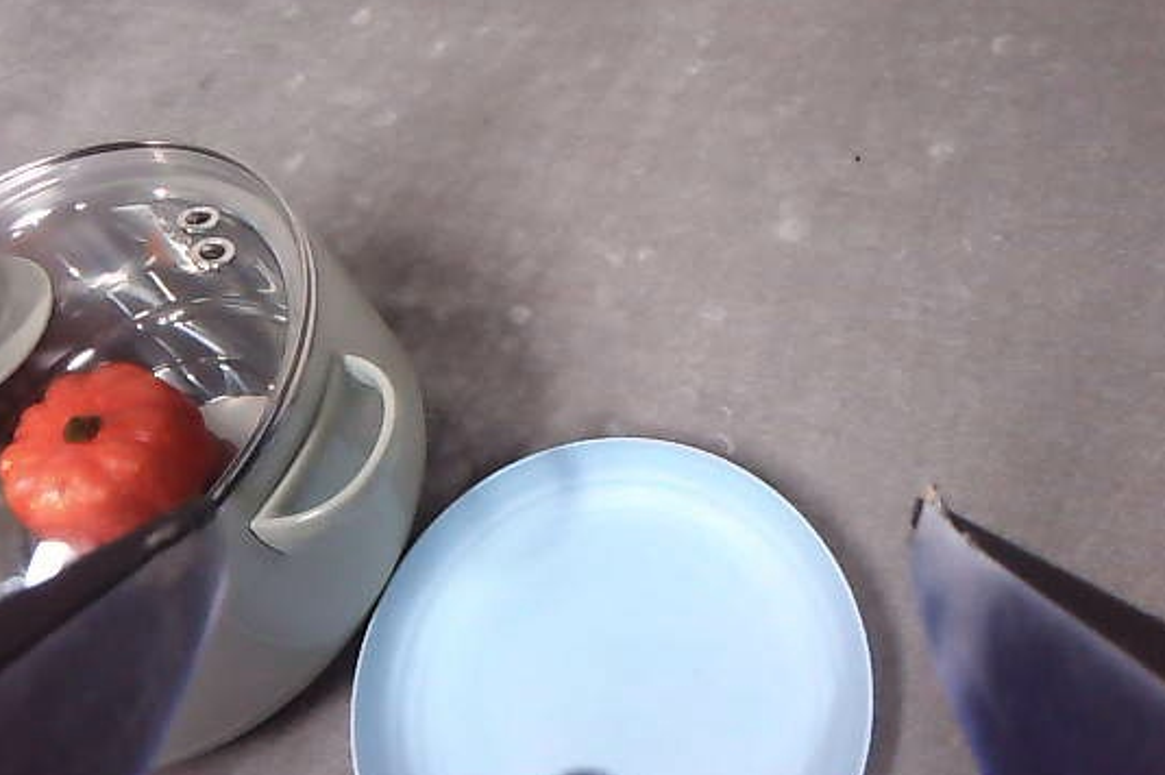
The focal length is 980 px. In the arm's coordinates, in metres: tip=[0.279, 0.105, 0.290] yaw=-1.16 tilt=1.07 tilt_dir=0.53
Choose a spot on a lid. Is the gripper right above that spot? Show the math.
Lid: pixel (153, 255)
Where the gripper would land: below the image
Offset right in the image: about -0.228 m
Offset up in the image: about 0.248 m
Image right, in the arm's axes = (cos(yaw), sin(yaw)) = (cos(-1.16), sin(-1.16)) = (0.399, -0.917)
Image up, in the arm's axes = (-sin(yaw), cos(yaw)) = (0.917, 0.399)
Move = offset right * image right + offset up * image up = -0.228 * (0.399, -0.917) + 0.248 * (0.917, 0.399) = (0.136, 0.308) m
New position = tip + move = (0.279, 0.105) + (0.136, 0.308) = (0.415, 0.413) m
Length of the move = sqrt(0.136^2 + 0.308^2) = 0.337 m
Lined up (within 0.02 m)? 0.337 >= 0.02, so no
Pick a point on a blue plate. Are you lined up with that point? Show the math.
Blue plate: pixel (623, 614)
Where the gripper would land: below the image
Offset right in the image: about -0.028 m
Offset up in the image: about 0.103 m
Image right, in the arm's axes = (cos(yaw), sin(yaw)) = (cos(-1.16), sin(-1.16)) = (0.399, -0.917)
Image up, in the arm's axes = (-sin(yaw), cos(yaw)) = (0.917, 0.399)
Move = offset right * image right + offset up * image up = -0.028 * (0.399, -0.917) + 0.103 * (0.917, 0.399) = (0.083, 0.067) m
New position = tip + move = (0.279, 0.105) + (0.083, 0.067) = (0.362, 0.172) m
Length of the move = sqrt(0.083^2 + 0.067^2) = 0.107 m
Lined up (within 0.02 m)? 0.107 >= 0.02, so no
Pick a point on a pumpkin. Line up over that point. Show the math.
Pumpkin: pixel (114, 447)
Where the gripper would land: below the image
Offset right in the image: about -0.217 m
Offset up in the image: about 0.146 m
Image right, in the arm's axes = (cos(yaw), sin(yaw)) = (cos(-1.16), sin(-1.16)) = (0.399, -0.917)
Image up, in the arm's axes = (-sin(yaw), cos(yaw)) = (0.917, 0.399)
Move = offset right * image right + offset up * image up = -0.217 * (0.399, -0.917) + 0.146 * (0.917, 0.399) = (0.047, 0.257) m
New position = tip + move = (0.279, 0.105) + (0.047, 0.257) = (0.326, 0.362) m
Length of the move = sqrt(0.047^2 + 0.257^2) = 0.261 m
Lined up before the move (within 0.02 m)? 0.261 >= 0.02, so no
